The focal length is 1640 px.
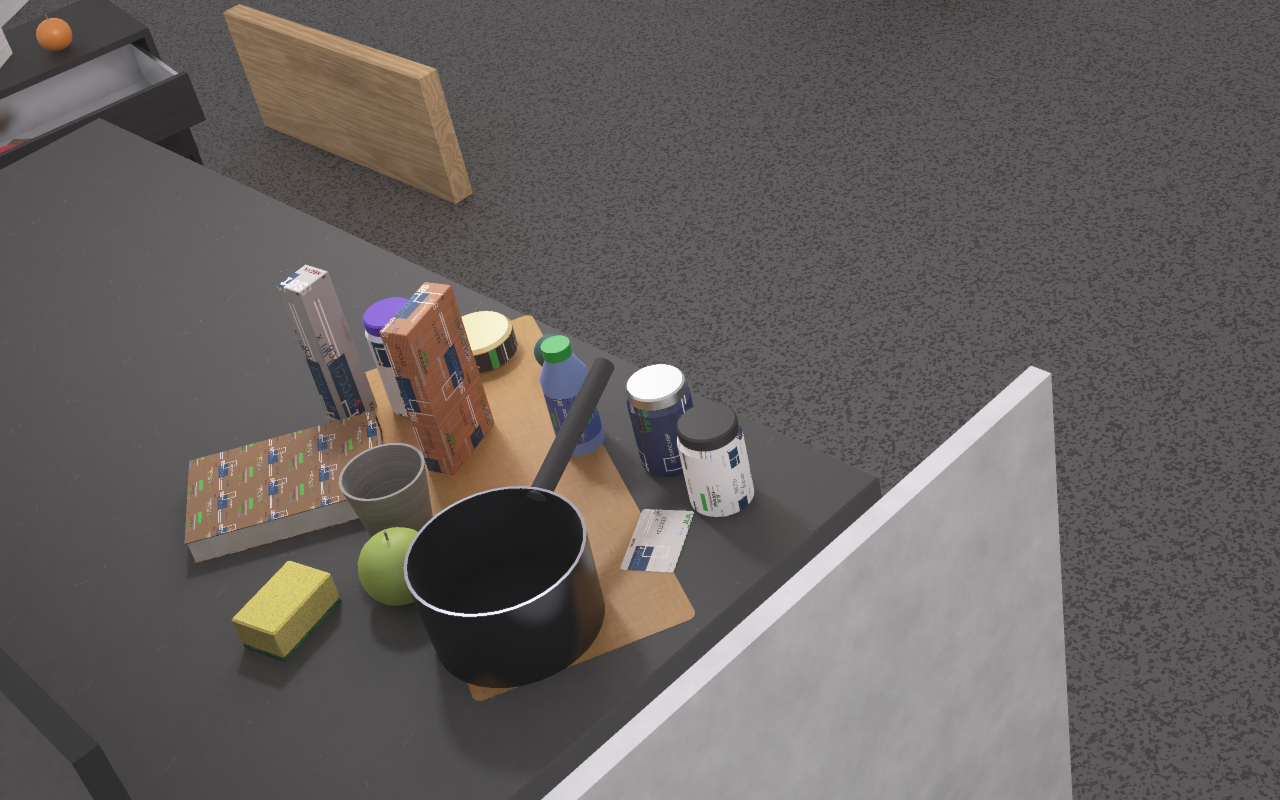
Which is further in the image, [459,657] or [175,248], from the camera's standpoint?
[175,248]

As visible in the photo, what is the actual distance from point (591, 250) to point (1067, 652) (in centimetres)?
139.6

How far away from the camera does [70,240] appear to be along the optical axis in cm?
233.1

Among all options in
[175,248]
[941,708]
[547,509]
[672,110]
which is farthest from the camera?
[672,110]

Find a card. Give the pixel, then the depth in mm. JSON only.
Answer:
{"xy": [657, 541], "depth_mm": 1591}

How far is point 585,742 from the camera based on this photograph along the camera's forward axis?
142.0cm

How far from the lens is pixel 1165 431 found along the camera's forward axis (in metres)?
2.515

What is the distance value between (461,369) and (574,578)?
356 millimetres

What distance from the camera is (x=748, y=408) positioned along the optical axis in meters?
2.758

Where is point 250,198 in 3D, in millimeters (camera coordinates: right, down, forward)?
(-553, -286, 2327)

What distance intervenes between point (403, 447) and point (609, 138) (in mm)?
2062

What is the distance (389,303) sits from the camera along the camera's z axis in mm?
1788

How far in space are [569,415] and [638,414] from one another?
73mm

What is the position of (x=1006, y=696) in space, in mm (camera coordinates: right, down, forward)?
(336, 272, 1503)

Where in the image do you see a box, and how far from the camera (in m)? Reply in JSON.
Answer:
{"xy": [327, 343], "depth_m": 1.775}

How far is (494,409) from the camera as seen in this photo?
71.42 inches

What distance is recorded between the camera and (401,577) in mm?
1546

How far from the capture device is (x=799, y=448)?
1.662m

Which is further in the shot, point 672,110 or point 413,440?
point 672,110
